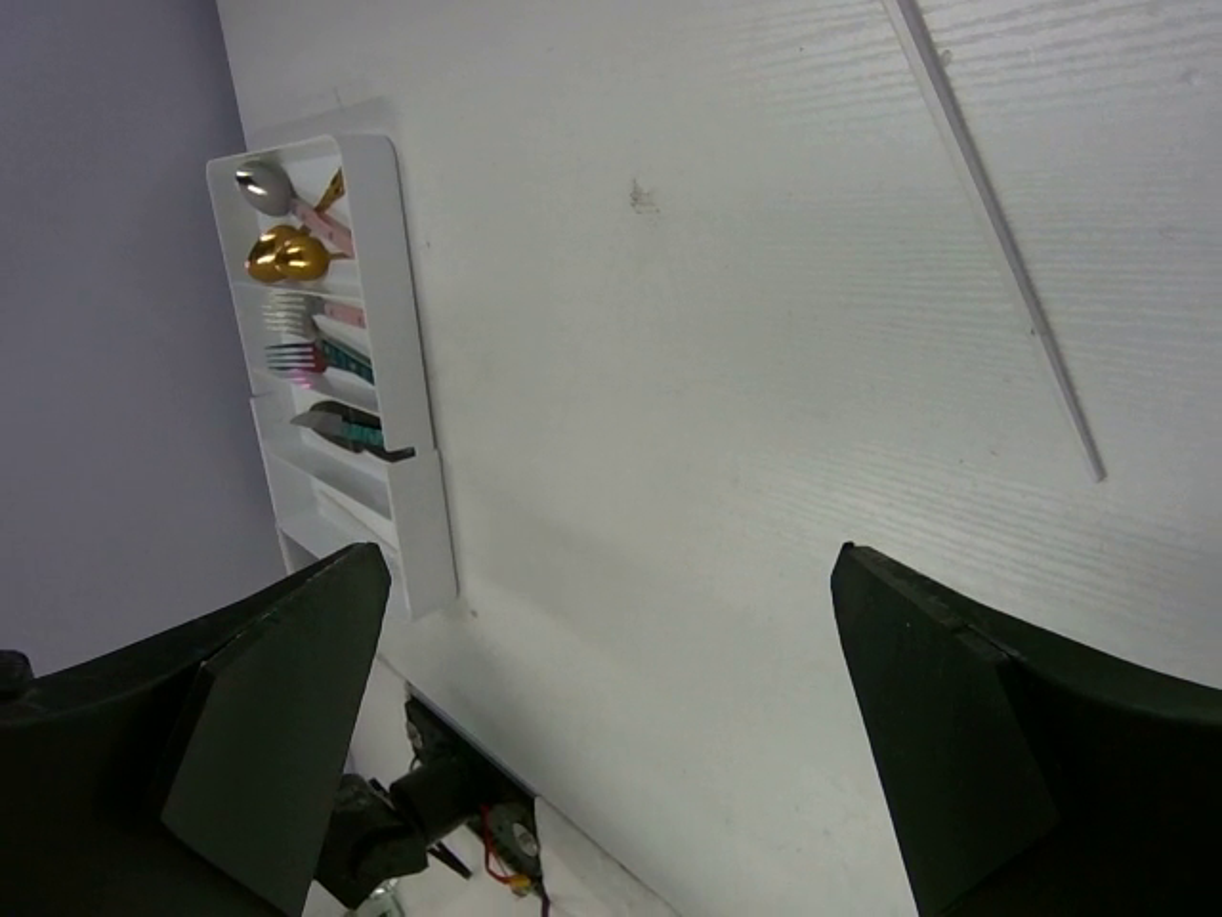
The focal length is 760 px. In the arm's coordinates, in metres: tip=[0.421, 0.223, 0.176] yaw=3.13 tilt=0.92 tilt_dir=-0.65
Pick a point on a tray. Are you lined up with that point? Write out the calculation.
Tray: pixel (415, 383)
Spot straight below the gripper: (968, 392)
Error right in the picture ≈ -0.366 m
Error up in the picture ≈ -0.065 m
Picture right, in the arm's axes = (cos(yaw), sin(yaw)) = (cos(3.13), sin(3.13)) = (-1.000, 0.012)
Picture up, in the arm's axes = (-sin(yaw), cos(yaw)) = (-0.012, -1.000)
Move = error right × picture right + error up × picture up = -0.366 × (-1.000, 0.012) + (-0.065) × (-0.012, -1.000) = (0.367, 0.061) m
New position = tip + move = (0.421, 0.223) + (0.367, 0.061) = (0.788, 0.284) m
Length of the move = √(0.367² + 0.061²) = 0.372 m
Lined up (within 0.02 m)? 0.372 ≥ 0.02, so no
